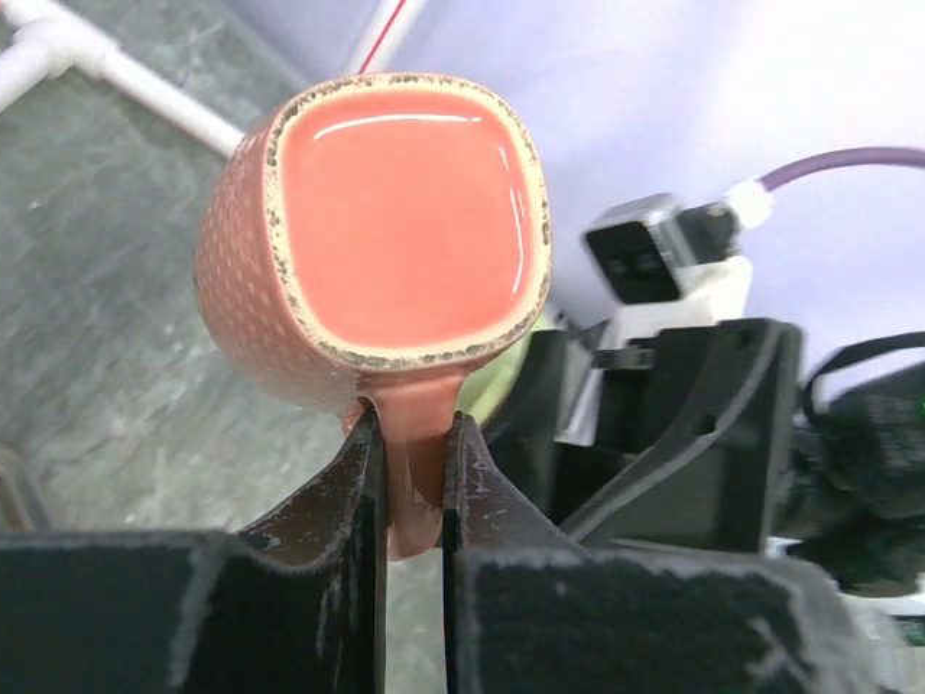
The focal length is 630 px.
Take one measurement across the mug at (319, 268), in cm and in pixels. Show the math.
Real span ≈ 5.9 cm
Opposite edges: (207, 217), (500, 350)
Span in pixels = sqrt((500 - 207)^2 + (350 - 217)^2) = 322 px
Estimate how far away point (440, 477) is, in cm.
9.9
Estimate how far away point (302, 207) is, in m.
0.10
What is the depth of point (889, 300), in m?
0.55
